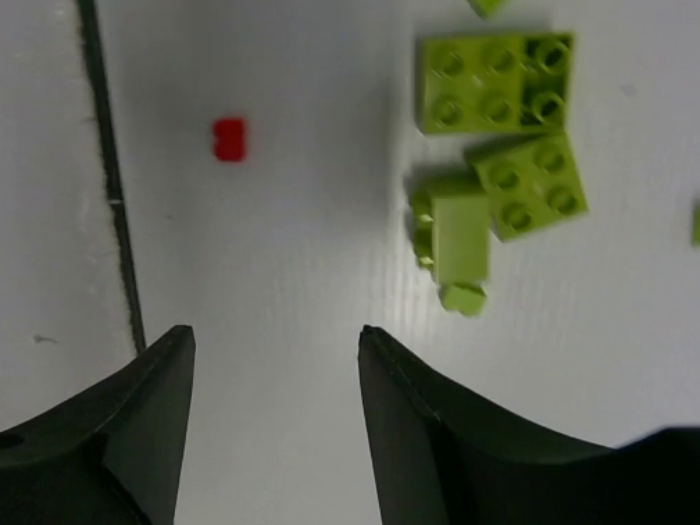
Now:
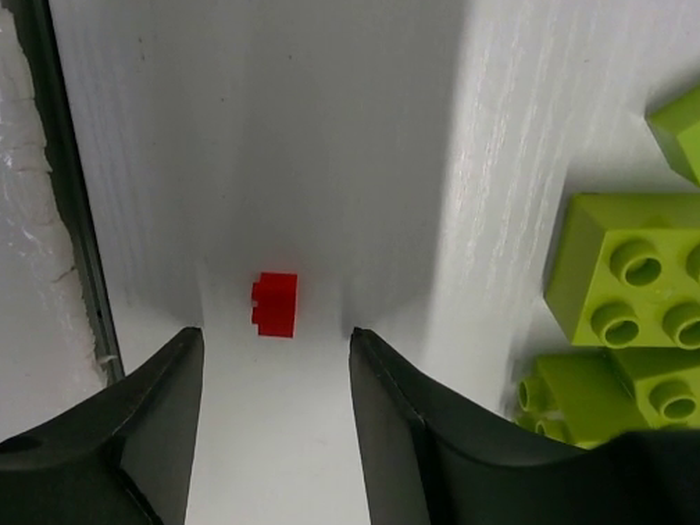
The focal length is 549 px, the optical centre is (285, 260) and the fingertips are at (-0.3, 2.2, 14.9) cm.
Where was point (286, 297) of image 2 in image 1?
[236, 132]
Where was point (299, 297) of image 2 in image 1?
[246, 134]
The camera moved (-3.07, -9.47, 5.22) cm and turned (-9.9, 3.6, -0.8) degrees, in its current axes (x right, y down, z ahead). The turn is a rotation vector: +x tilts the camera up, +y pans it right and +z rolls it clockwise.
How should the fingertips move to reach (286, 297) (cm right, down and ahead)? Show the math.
Match in image 1: (236, 132)
Lens distortion: small
Without the rotation = (236, 132) rotated by (9.9, -3.6, 0.8) degrees = (200, 24)
Disparity in y = 24 − 297 = -273 px
Pixels from centre = 24 − 260 = -236 px
Depth = (focal length × move down − pixels from centre × move ahead) / disparity = (549 × (-9.47) − (-236) × 5.22) / (-273) = (-5199.03 − (-1231.92)) / (-273) = -3967.11 / (-273) = 14.5 cm
Right of the camera = (x − centre x) × depth / focal length = (286 − 285) × 14.5 / 549 = 0.0 cm
Down from the camera = (y − centre y) × depth / focal length = (297 − 260) × 14.5 / 549 = 1.0 cm
Offset = (right, down, depth) − fingertips = (0.0, 1.0, 14.5) − (-0.3, 2.2, 14.9) = (0.3, -1.2, -0.4) cm
Between the fingers? maybe
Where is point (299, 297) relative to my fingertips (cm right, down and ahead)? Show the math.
Match in image 1: (246, 134)
Lens distortion: small
Without the rotation = (246, 134) rotated by (9.9, -3.6, 0.8) degrees = (210, 27)
Disparity in y = 27 − 297 = -270 px
Pixels from centre = 27 − 260 = -233 px
Depth = (focal length × move down − pixels from centre × move ahead) / disparity = (549 × (-9.47) − (-233) × 5.22) / (-270) = (-5199.03 − (-1216.26)) / (-270) = -3982.77 / (-270) = 14.8 cm
Right of the camera = (x − centre x) × depth / focal length = (299 − 285) × 14.8 / 549 = 0.4 cm
Down from the camera = (y − centre y) × depth / focal length = (297 − 260) × 14.8 / 549 = 1.0 cm
Offset = (right, down, depth) − fingertips = (0.4, 1.0, 14.8) − (-0.3, 2.2, 14.9) = (0.7, -1.2, -0.1) cm
Between the fingers? maybe
